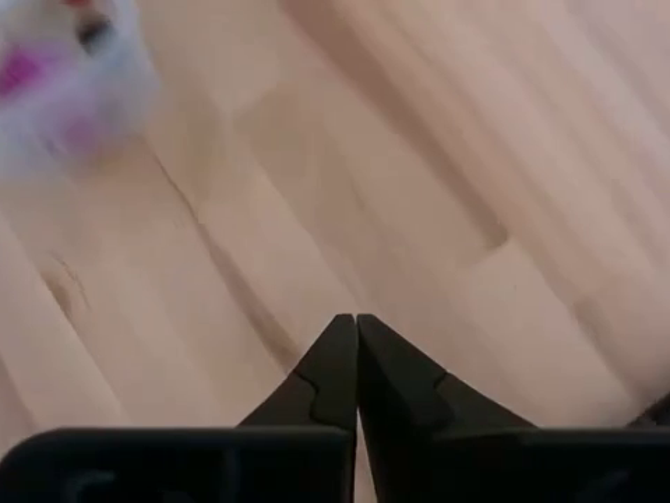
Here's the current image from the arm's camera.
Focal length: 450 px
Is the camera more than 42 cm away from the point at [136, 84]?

no

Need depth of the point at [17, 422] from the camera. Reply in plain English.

The point at [17, 422] sits about 24.4 cm away.

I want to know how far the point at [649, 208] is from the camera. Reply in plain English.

Estimated at 26.8 cm.

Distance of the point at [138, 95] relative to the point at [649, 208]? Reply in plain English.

About 29.4 cm apart.

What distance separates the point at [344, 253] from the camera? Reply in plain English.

It's about 26.0 cm away.

